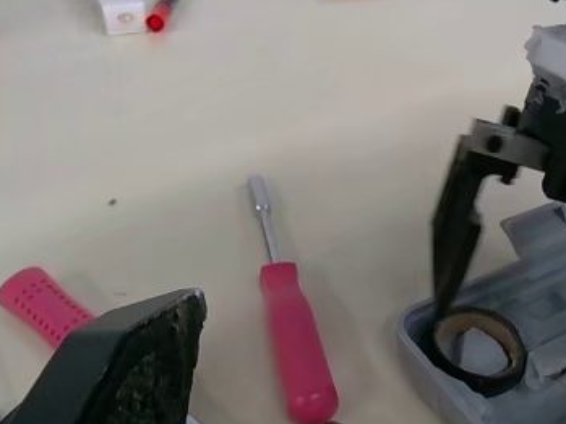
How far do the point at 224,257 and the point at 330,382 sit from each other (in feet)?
0.333

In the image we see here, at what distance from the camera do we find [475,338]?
0.260 metres

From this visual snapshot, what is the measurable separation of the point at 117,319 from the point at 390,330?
21.3cm

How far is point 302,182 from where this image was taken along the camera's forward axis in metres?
0.366

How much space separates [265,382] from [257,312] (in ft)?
0.125

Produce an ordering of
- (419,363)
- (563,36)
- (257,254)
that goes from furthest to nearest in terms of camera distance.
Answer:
(257,254) > (419,363) > (563,36)

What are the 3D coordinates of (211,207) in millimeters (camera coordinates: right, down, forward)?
(-36, -2, 348)

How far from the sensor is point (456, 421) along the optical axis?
9.11 inches

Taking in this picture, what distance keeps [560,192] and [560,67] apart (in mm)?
41

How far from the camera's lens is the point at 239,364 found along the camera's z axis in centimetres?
26.6

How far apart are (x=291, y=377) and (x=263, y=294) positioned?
5.4 cm

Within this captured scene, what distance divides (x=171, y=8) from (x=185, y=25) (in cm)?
1.7

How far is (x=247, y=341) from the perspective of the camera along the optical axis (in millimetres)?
275

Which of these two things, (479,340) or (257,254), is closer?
(479,340)

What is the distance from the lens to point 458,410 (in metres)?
0.228

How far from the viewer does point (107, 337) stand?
0.249 ft

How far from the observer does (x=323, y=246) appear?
0.325 metres

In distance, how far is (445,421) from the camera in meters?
0.239

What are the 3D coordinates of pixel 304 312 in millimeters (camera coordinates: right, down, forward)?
(9, 42, 266)

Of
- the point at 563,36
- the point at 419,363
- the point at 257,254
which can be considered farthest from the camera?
the point at 257,254

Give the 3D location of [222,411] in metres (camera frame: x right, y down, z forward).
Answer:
(-0.022, 0.077, 0.248)

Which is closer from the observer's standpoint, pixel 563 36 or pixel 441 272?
pixel 563 36
